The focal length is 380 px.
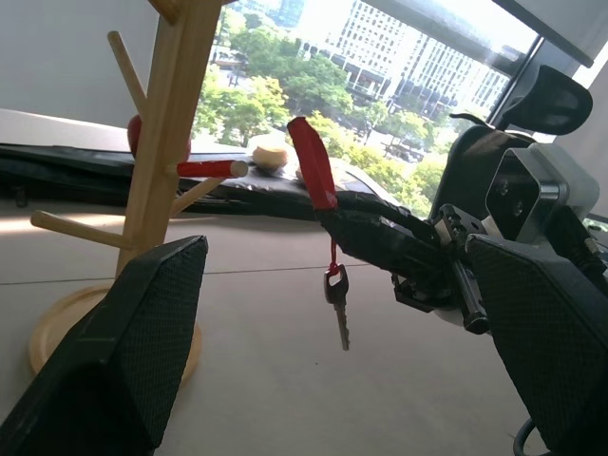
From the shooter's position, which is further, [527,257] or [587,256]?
[587,256]

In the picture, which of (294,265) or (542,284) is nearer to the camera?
(542,284)

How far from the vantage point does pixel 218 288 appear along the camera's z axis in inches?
16.24

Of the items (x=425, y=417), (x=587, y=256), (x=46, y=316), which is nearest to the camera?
(x=587, y=256)

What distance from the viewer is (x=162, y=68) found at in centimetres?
18.4

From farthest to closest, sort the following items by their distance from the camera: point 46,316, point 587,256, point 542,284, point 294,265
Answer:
point 294,265
point 46,316
point 587,256
point 542,284

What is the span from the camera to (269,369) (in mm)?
338

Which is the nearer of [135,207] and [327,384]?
[135,207]

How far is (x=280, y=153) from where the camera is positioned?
2.367ft

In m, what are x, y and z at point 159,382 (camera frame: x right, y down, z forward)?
(-0.028, 0.029, 0.071)

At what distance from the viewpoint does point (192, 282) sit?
0.307ft

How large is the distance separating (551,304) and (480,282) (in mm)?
32

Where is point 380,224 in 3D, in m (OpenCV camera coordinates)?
(0.042, -0.003, 0.205)

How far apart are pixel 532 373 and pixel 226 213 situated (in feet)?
1.801

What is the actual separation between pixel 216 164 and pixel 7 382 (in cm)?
22.2

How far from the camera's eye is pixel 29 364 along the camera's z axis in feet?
0.853

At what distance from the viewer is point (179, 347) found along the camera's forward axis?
8.2 cm

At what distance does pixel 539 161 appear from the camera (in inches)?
8.04

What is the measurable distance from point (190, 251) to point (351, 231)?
0.420ft

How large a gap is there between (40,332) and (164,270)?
0.871 ft

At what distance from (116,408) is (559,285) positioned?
8.1cm

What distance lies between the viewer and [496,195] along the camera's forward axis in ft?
0.731

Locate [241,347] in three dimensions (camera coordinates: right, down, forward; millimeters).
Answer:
(-58, 110, 349)
